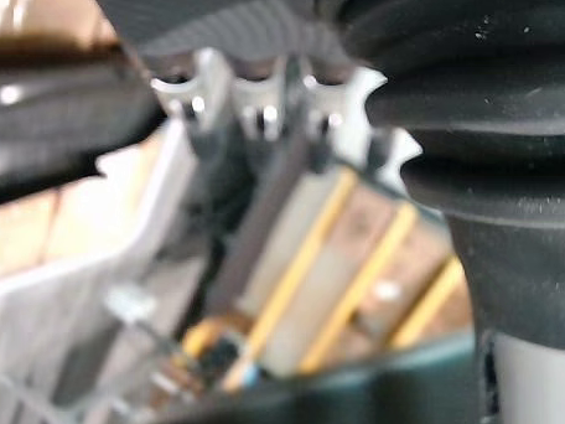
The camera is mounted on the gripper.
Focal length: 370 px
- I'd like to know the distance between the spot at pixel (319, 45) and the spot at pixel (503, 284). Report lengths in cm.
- approx 7.6 centimetres
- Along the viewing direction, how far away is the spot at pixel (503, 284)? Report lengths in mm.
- That's 69 millimetres.
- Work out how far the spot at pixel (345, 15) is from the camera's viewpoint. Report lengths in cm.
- Estimated at 7.3 centimetres.
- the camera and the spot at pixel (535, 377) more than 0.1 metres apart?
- no
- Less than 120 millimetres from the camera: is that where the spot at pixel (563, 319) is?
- yes
